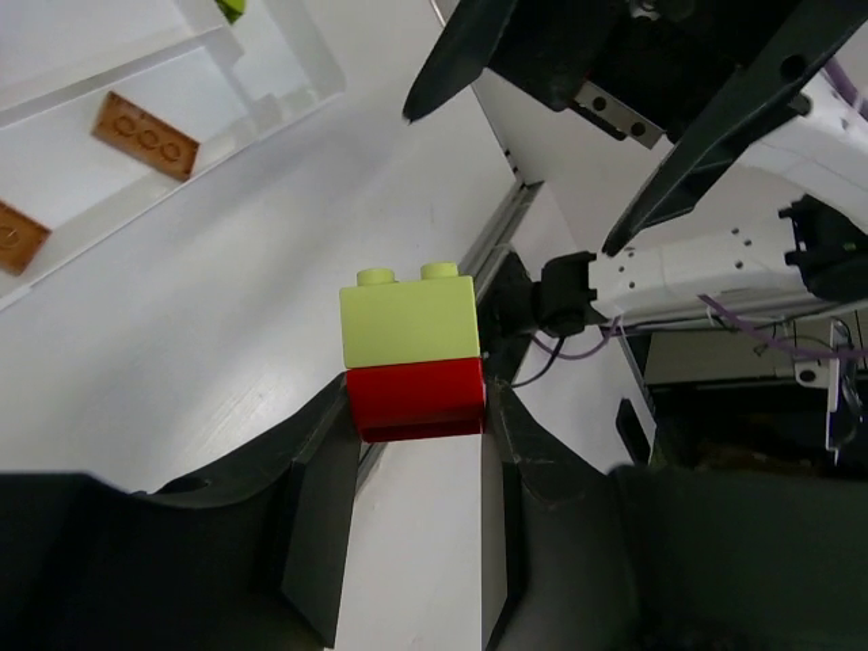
Which of the orange plate at pixel (125,128) and the yellow-green lego at pixel (414,322) is the camera farther from? It would be the orange plate.
Ignore everything else; how wide is the yellow-green lego at pixel (414,322) (millimeters)? My estimate is 19 millimetres.
